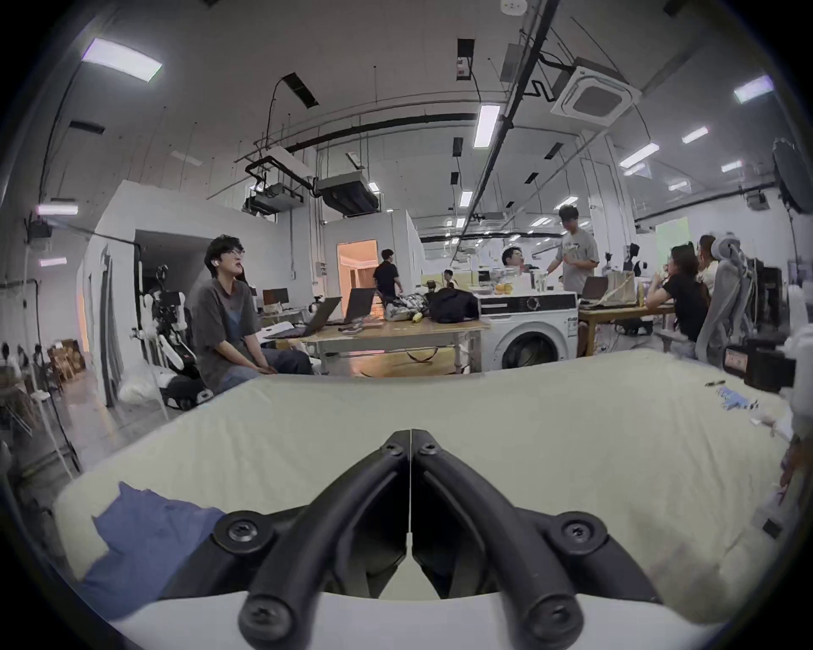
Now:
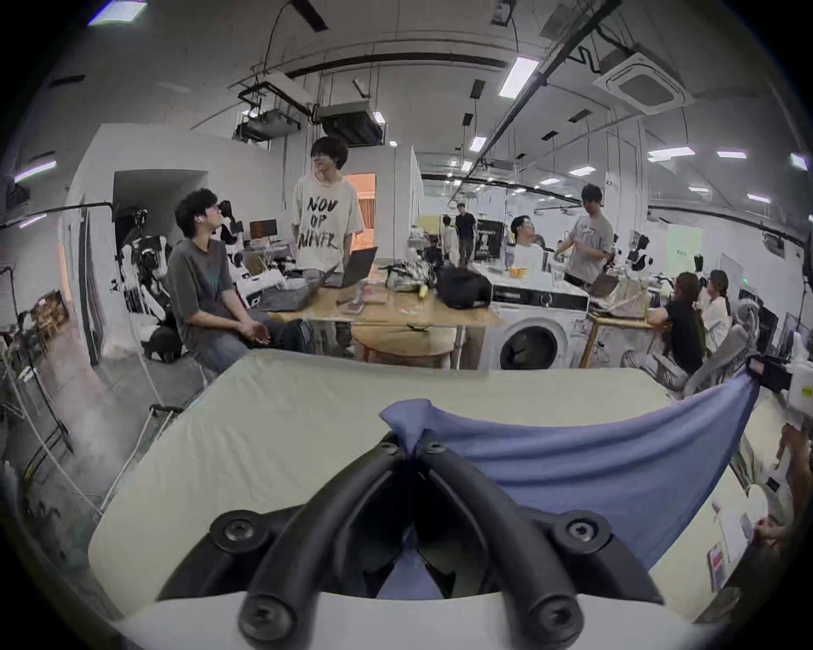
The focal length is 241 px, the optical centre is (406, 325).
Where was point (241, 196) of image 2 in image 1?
[254, 264]
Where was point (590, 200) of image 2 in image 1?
[568, 219]
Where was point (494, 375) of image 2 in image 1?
[489, 374]
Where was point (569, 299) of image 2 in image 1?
[555, 299]
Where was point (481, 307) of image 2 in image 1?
[471, 320]
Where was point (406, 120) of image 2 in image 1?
[399, 187]
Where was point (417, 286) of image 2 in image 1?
[411, 313]
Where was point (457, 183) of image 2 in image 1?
[455, 241]
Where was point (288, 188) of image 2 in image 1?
[296, 258]
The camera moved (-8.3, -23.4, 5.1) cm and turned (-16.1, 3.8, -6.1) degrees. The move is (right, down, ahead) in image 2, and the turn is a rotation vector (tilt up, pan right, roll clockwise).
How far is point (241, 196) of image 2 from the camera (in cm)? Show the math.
Match in image 1: (254, 264)
Lens distortion: too large to triangulate
Depth ≈ 363.6 cm
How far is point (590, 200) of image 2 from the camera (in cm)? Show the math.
Match in image 1: (568, 219)
Lens distortion: too large to triangulate
Depth ≈ 155.2 cm
